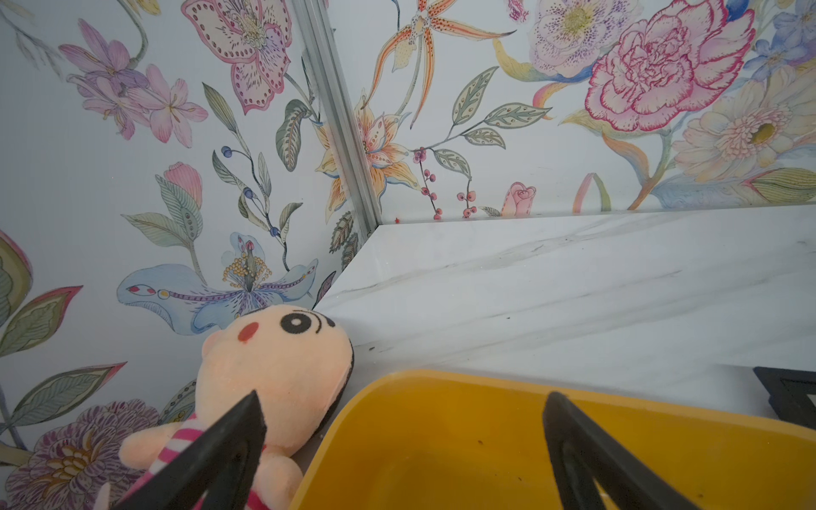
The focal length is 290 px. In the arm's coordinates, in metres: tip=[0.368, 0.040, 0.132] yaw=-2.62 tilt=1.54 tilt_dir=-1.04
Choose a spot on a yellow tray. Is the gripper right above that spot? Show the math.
Yellow tray: at (434, 440)
Spot straight below the gripper: below the picture
Error right in the picture ≈ 0.000 m
Error up in the picture ≈ 0.052 m
Picture right, in the arm's axes = (cos(yaw), sin(yaw)) = (cos(-2.62), sin(-2.62)) = (-0.867, -0.498)
Picture up, in the arm's axes = (-sin(yaw), cos(yaw)) = (0.498, -0.867)
Move = error right × picture right + error up × picture up = 0.000 × (-0.867, -0.498) + 0.052 × (0.498, -0.867) = (0.026, -0.045) m
New position = tip + move = (0.368, 0.040) + (0.026, -0.045) = (0.394, -0.005) m
Length of the move = √(0.026² + (-0.045)²) = 0.052 m
Lined up (within 0.02 m)? 0.052 ≥ 0.02, so no
